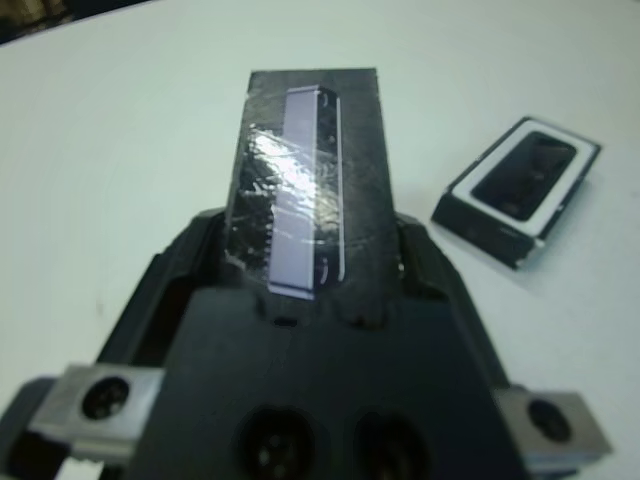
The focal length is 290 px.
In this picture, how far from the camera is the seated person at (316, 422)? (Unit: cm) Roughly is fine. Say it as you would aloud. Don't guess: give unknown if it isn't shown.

unknown

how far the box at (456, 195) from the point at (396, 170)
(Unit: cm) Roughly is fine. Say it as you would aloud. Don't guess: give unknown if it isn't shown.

Five centimetres

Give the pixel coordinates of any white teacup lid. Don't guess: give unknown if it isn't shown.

unknown

